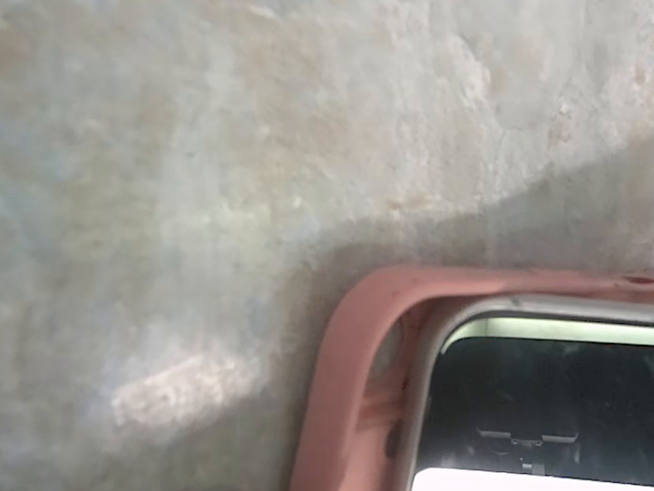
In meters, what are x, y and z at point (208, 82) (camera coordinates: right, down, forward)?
(-0.015, -0.020, 0.080)

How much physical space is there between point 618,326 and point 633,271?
0.069m

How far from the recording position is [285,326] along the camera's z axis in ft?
0.321

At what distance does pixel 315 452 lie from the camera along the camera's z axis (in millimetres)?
99

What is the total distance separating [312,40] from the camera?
8.7cm

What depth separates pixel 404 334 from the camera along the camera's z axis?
10.2 cm

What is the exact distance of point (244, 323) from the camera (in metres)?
0.093

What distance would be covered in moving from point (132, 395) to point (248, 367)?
17 millimetres

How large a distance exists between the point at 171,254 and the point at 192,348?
1.4cm

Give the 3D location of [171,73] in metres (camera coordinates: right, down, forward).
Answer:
(-0.019, -0.020, 0.077)

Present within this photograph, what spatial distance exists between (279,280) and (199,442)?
2.4 cm

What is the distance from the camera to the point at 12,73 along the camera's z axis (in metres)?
0.068

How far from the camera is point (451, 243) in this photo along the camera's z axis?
117mm

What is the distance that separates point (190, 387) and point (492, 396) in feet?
0.161

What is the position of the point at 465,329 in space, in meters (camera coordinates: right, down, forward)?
(0.023, 0.013, 0.100)

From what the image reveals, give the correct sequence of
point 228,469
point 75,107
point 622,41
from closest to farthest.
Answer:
point 75,107 < point 228,469 < point 622,41

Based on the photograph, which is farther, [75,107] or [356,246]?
[356,246]

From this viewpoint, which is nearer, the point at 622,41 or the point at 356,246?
the point at 356,246

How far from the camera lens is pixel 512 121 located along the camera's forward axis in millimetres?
119

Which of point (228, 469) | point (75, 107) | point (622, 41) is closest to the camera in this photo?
point (75, 107)

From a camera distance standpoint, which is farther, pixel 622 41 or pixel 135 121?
pixel 622 41

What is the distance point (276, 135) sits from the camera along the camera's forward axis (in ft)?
0.288

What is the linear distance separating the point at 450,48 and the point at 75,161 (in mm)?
63
